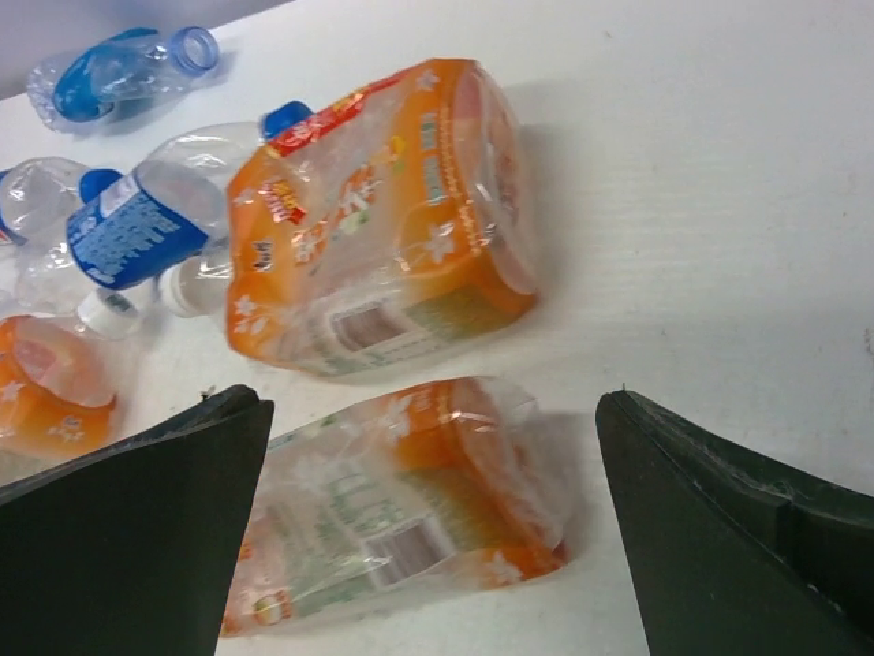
Q1. To back off from the blue label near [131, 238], should the gripper slide right or left?
A1. right

Q2. Horizontally speaking, does the white cap near [108, 308] need to move left or right to be in the middle of the image?
A2. right

Q3. Moving forward 9 in, would the gripper's fingertips go farther than the white cap near [108, 308]? Yes or no?
A3. yes

Q4. Looking at this image, if the gripper moves 15 in forward, will the fingertips travel beyond the blue label? Yes or no?
A4. yes

